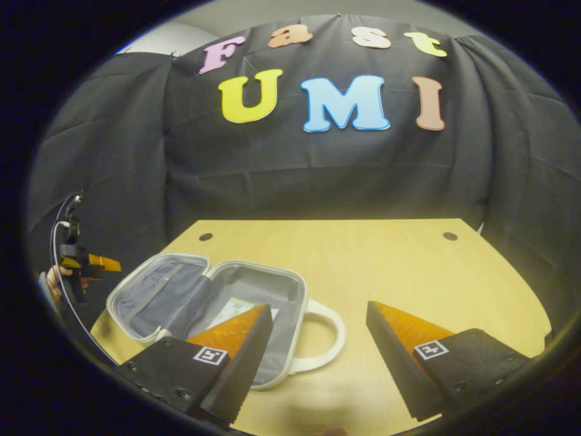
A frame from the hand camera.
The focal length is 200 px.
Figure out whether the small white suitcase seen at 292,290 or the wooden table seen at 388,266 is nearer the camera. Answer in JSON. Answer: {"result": "small white suitcase"}
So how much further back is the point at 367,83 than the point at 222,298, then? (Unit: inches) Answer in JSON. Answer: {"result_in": 6.8}
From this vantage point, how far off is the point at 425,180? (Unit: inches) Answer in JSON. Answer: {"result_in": 25.3}
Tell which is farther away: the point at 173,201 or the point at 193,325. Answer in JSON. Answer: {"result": "point at 173,201"}
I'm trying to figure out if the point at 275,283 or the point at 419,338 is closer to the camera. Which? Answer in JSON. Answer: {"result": "point at 419,338"}
